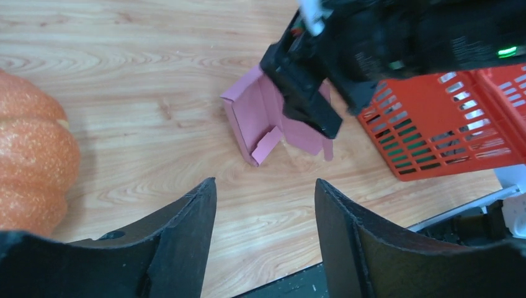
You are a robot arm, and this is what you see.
camera frame (x right, y forward, z up): where is the orange pumpkin relative to the fingertip point, in m?
=> (-0.200, 0.084, 0.022)
